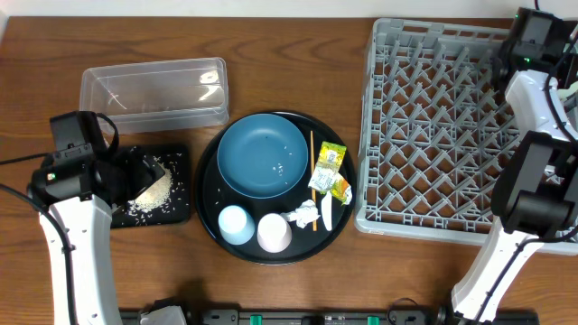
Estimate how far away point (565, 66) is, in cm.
75.4
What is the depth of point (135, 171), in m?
0.659
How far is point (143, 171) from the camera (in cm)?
66.0
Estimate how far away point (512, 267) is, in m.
0.599
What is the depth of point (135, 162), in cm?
66.0
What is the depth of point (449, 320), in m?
0.689
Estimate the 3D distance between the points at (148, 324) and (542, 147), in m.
0.609
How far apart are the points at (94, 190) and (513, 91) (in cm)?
63.2
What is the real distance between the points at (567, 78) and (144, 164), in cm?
76.6
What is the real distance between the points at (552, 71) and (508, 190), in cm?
25.3
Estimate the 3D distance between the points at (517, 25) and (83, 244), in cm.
76.0
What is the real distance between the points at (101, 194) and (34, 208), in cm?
6.9
